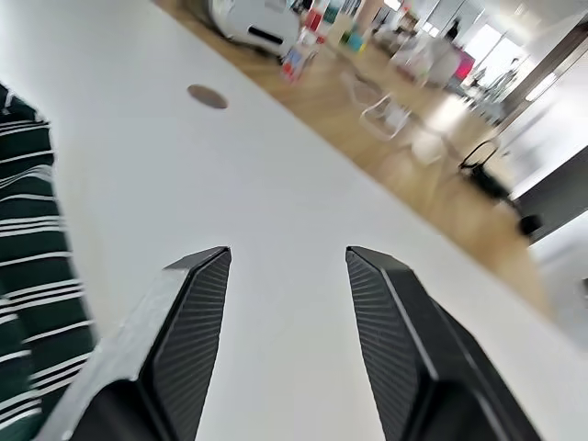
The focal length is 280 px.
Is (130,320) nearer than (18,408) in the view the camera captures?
Yes

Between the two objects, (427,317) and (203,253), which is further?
(203,253)

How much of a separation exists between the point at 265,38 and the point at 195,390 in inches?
23.33

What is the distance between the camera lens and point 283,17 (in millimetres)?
495

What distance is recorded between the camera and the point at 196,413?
0.069 m

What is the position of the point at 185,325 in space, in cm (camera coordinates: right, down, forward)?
(-2.5, 2.0, 6.5)

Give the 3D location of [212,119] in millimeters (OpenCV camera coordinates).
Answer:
(-95, -141, 333)

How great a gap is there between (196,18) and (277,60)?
0.161 meters

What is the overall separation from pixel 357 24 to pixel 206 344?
1358 millimetres

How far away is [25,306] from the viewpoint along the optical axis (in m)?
0.140

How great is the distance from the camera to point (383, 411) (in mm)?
68

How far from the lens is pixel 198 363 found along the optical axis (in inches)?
2.82

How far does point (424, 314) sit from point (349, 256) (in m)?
0.042

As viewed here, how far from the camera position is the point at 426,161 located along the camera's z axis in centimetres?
60.8

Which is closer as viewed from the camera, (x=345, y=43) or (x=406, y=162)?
(x=406, y=162)

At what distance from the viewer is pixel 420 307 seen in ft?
0.205

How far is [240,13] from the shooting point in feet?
1.517

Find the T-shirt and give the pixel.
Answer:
(31,277)
